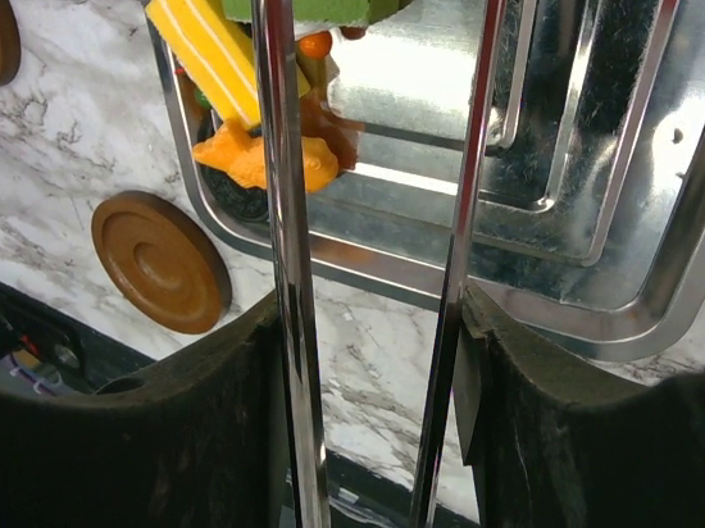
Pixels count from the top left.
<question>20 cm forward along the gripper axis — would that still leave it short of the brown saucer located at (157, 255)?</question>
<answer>Nope.</answer>
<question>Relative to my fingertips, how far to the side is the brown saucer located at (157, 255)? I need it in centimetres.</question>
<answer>left by 15</answer>
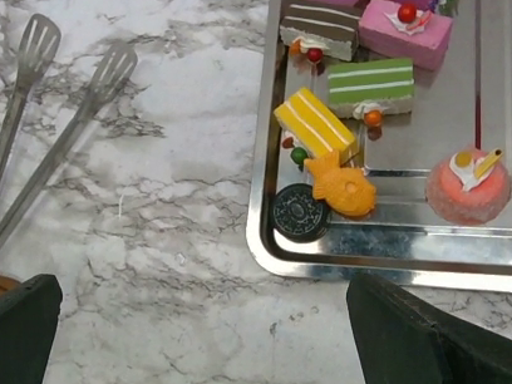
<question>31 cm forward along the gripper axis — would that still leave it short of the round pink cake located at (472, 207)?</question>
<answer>Nope.</answer>
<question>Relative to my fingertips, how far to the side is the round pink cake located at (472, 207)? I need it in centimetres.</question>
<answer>right by 18</answer>
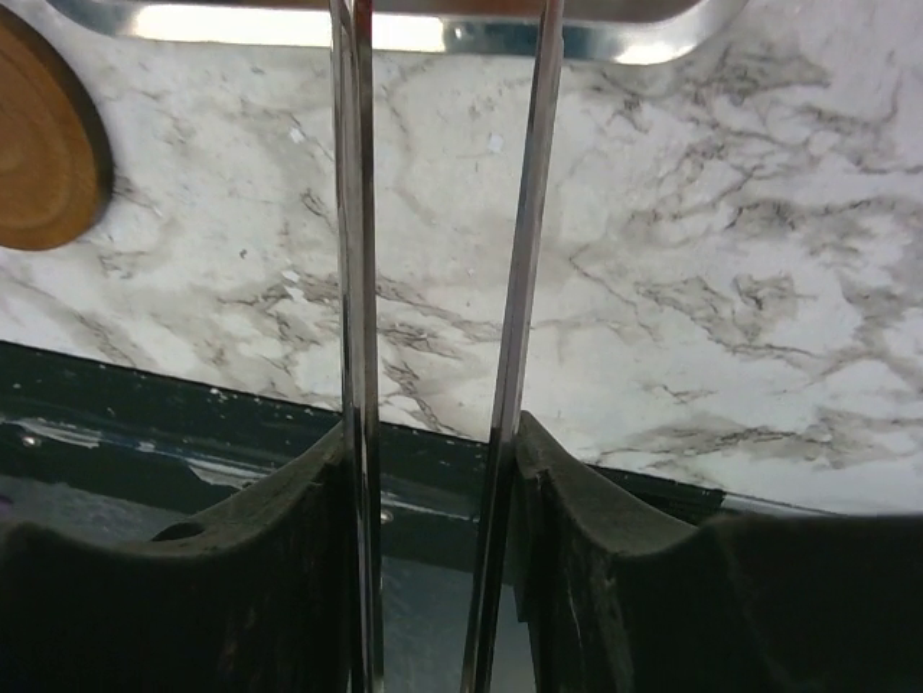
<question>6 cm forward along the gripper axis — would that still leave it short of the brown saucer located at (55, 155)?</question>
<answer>Yep.</answer>
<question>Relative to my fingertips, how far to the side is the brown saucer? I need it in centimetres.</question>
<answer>left by 17</answer>
